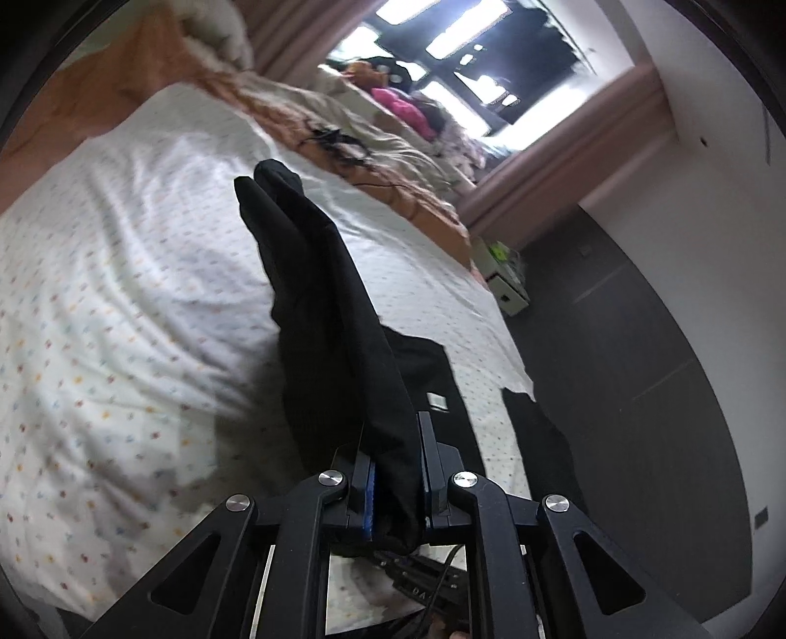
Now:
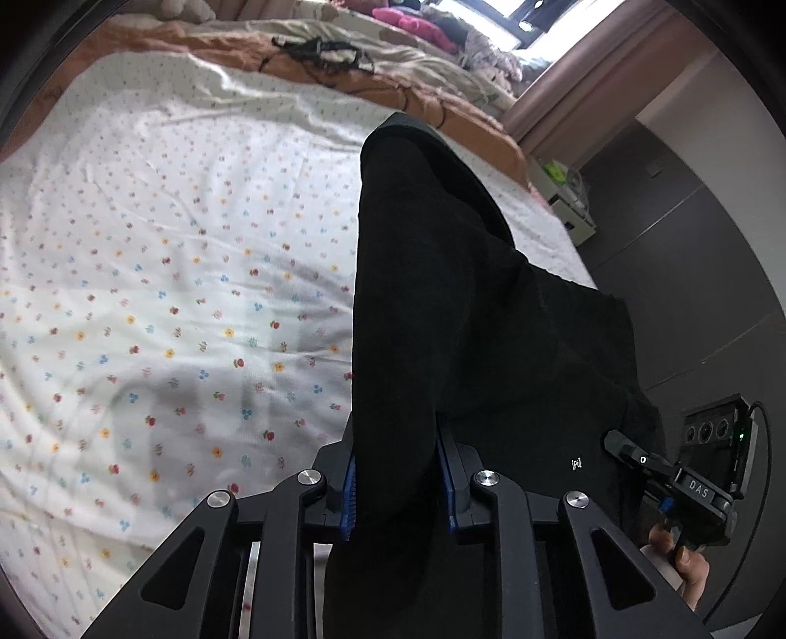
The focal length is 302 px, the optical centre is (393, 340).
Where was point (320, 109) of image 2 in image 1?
[335, 196]
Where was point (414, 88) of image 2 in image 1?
[398, 184]
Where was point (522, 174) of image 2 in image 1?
[466, 258]
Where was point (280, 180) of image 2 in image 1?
hidden
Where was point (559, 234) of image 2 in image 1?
[490, 305]
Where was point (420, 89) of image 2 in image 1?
[401, 185]
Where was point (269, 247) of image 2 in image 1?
hidden
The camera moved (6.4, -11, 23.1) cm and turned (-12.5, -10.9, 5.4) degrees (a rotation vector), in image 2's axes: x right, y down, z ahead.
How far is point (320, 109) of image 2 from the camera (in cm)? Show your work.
Match in image 1: (335, 196)
Lens distortion: too large to triangulate
Estimated depth ≈ 38.5 cm
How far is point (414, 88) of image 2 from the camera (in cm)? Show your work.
Match in image 1: (398, 184)
Lens distortion: too large to triangulate
Estimated depth ≈ 47.7 cm
